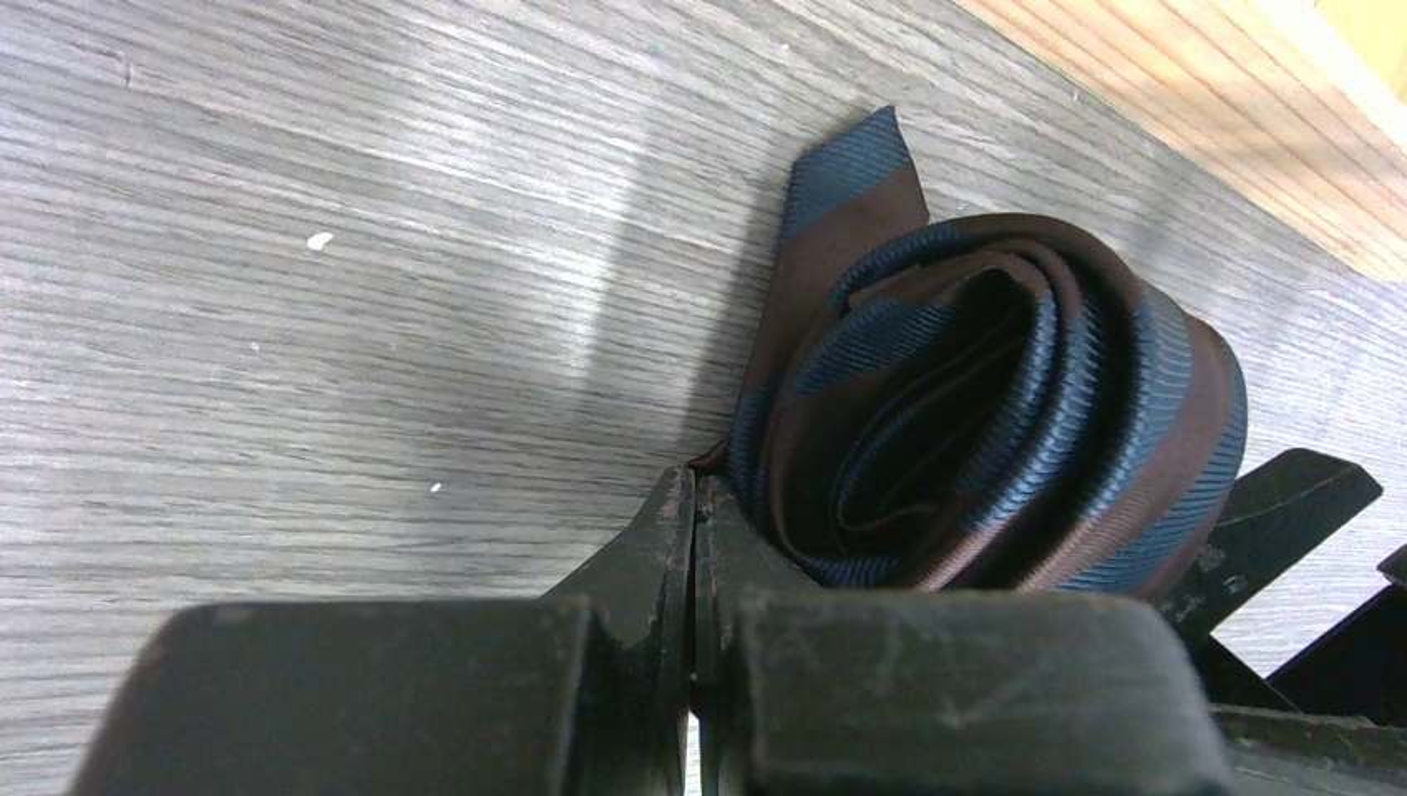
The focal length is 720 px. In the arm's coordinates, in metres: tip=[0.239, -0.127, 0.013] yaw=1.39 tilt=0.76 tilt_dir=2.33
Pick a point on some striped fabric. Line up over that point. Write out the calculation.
Striped fabric: pixel (989, 431)
Where the gripper would land: (685, 484)
Error right in the picture ≈ 0.019 m
Error up in the picture ≈ 0.026 m
Picture right, in the arm's axes = (cos(yaw), sin(yaw)) = (cos(1.39), sin(1.39)) = (0.180, 0.984)
Picture up, in the arm's axes = (-sin(yaw), cos(yaw)) = (-0.984, 0.180)
Move = error right · picture right + error up · picture up = 0.019 · (0.180, 0.984) + 0.026 · (-0.984, 0.180) = (-0.022, 0.023) m
Target = tip + move = (0.239, -0.127) + (-0.022, 0.023) = (0.217, -0.104) m
Length of the move = √((-0.022)² + 0.023²) = 0.032 m
Lined up before moving (within 0.02 m)? 0.032 ≥ 0.02, so no
